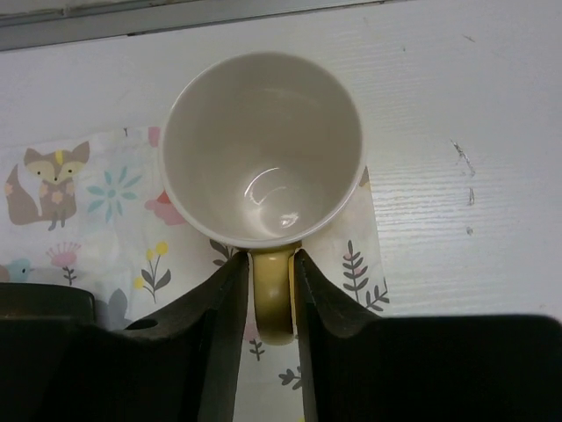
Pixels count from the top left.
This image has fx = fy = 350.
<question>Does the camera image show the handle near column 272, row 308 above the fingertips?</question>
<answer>No.</answer>
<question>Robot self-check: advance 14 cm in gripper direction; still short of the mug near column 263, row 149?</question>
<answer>no</answer>
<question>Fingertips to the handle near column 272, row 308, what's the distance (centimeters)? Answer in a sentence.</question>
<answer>The gap from the gripper tips to the handle near column 272, row 308 is around 2.6 cm.</answer>
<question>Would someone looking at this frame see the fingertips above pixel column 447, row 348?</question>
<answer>Yes.</answer>
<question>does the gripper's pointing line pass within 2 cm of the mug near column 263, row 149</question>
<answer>yes</answer>
